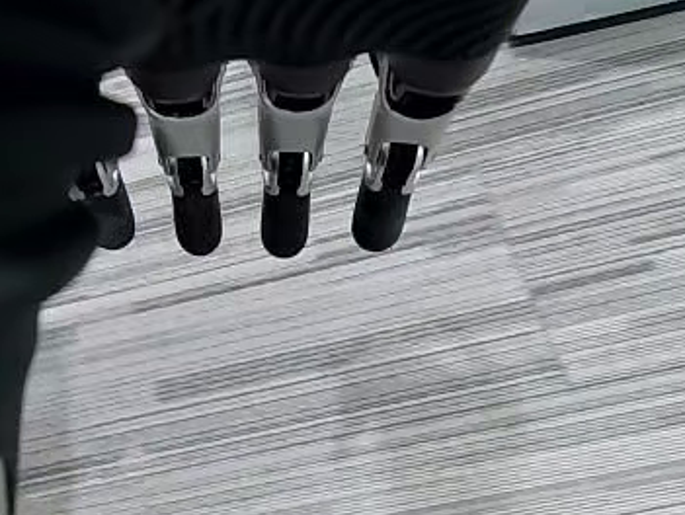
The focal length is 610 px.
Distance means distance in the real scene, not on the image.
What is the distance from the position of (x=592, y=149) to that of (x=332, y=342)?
1.278 ft

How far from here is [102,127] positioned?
0.224 ft

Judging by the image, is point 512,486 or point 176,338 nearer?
point 512,486

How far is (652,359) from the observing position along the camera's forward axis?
66.8cm

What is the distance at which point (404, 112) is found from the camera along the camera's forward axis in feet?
0.471

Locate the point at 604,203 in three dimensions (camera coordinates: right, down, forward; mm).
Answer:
(288, -53, 779)

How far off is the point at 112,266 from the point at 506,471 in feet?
1.701

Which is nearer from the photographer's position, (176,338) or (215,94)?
(215,94)

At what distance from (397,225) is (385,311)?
20.58 inches

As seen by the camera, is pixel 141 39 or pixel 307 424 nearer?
pixel 141 39

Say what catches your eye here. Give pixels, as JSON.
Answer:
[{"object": "striped grey floor", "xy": [422, 461]}]

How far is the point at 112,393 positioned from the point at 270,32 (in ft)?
2.131

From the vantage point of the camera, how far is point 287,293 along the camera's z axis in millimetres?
728

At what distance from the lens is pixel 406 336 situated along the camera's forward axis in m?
0.691

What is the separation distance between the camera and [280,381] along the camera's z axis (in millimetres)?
663

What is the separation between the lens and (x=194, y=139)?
0.528 ft

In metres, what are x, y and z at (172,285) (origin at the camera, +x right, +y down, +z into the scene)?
(-0.208, 0.032, 0.740)

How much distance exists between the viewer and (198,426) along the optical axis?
0.635 meters
